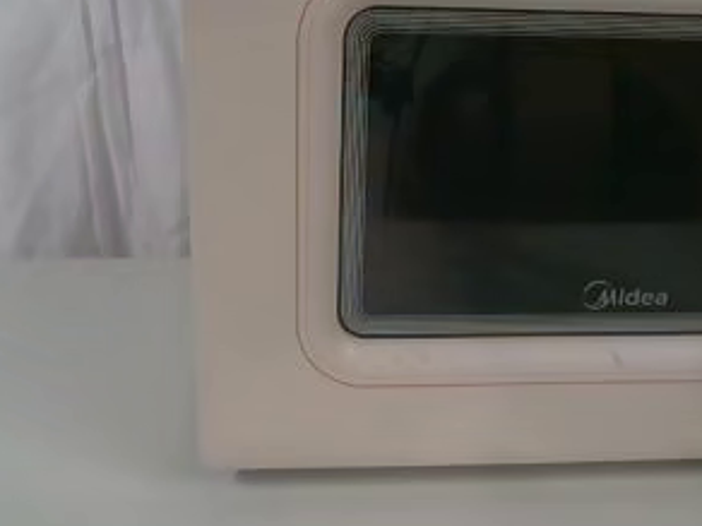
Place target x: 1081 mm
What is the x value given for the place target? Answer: The place target's x value is 1081 mm.
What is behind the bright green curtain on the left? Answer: The curtain is whitish, not green; what's behind it isn't visible.
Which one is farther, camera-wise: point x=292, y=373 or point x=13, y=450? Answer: point x=13, y=450
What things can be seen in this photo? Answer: A pale pink microwave, a white surface, and whitish fabric.
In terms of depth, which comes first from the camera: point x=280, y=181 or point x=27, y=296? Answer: point x=280, y=181
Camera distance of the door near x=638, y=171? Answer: 351 millimetres
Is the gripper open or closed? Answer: Can't tell; no gripper is visible.
